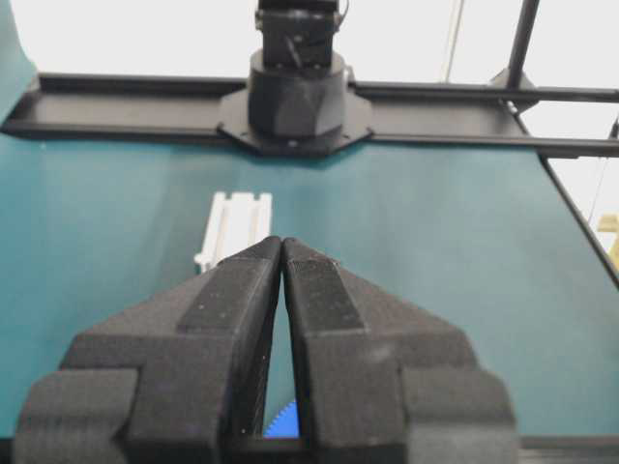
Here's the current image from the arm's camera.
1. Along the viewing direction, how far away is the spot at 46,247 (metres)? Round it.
0.56 m
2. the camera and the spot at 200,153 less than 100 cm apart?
Yes
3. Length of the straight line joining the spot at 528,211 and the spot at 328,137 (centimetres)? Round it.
23 cm
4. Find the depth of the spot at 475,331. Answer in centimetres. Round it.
47 cm
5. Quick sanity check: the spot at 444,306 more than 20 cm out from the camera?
Yes
